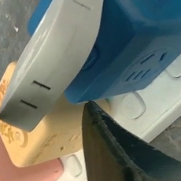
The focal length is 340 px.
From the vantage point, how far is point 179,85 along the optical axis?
20.1 centimetres

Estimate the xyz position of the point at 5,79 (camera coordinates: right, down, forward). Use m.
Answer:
(-0.057, -0.007, 0.223)

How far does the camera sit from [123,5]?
147 millimetres

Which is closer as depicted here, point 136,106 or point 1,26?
point 136,106

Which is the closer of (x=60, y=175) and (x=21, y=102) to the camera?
(x=21, y=102)

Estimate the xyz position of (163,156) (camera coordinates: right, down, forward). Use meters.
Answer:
(0.018, 0.017, 0.092)

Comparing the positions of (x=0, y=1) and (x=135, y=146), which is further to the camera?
(x=0, y=1)

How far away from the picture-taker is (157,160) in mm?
88

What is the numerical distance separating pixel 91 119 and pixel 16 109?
0.110 ft

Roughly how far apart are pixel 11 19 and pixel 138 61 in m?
0.235

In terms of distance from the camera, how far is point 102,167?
0.098 m

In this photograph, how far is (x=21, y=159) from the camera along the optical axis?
22.3 centimetres

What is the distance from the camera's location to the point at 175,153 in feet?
0.808

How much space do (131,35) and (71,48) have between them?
1.53 inches

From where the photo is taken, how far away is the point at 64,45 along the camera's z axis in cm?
11.6

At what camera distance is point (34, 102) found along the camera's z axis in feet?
0.436

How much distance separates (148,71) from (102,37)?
45mm
